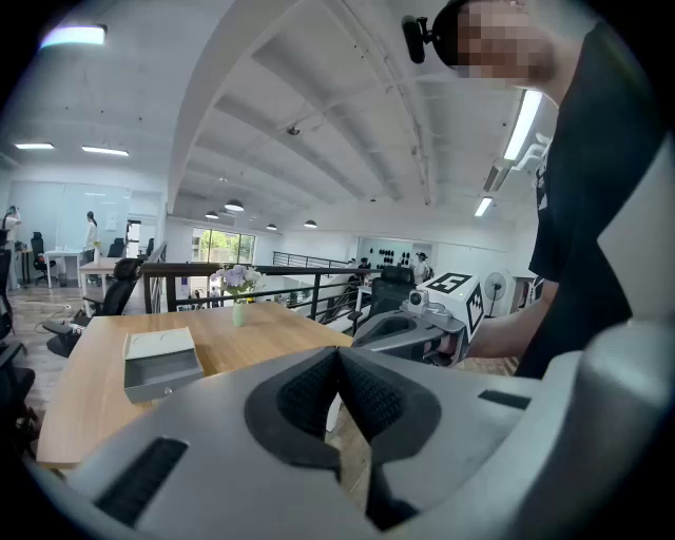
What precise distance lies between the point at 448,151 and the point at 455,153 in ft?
0.474

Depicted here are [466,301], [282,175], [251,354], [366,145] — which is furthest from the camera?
[282,175]

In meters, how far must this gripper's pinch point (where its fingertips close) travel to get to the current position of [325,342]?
0.697

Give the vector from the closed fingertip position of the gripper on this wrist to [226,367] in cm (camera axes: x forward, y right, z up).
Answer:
(32.6, -39.0, -28.2)

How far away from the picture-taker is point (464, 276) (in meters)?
0.192

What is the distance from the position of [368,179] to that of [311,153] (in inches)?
71.70

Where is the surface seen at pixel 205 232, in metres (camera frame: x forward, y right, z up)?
(5.278, -5.315, 1.540)

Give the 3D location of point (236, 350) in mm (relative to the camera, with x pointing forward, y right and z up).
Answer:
(544, -405, -324)

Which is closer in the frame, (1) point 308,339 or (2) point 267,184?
(1) point 308,339

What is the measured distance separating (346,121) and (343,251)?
4251 millimetres

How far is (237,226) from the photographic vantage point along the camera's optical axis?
581.1 cm

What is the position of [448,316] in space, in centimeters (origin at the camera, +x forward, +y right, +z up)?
(16.7, 13.5, -5.6)

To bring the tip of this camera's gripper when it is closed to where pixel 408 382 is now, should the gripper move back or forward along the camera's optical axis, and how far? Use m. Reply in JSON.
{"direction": "back", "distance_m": 0.054}

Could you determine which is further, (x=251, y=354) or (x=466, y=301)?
(x=251, y=354)

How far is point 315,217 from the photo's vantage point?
6.368 metres

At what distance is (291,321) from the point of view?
920 mm

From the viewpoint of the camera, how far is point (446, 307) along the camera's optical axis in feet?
0.585

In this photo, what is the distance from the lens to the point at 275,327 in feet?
2.661

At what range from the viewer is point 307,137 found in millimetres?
2807

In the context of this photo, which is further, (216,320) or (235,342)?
(216,320)

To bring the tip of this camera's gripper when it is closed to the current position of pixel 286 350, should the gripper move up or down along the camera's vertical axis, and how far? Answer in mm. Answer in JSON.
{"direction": "down", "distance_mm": 286}

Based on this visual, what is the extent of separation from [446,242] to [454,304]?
555.5 cm

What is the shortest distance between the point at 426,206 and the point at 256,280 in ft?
18.969

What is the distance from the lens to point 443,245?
14.997 feet

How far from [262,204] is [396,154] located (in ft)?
17.718

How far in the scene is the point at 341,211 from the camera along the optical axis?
6.028m

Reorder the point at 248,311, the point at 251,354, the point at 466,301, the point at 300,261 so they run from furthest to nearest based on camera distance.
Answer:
1. the point at 300,261
2. the point at 248,311
3. the point at 251,354
4. the point at 466,301
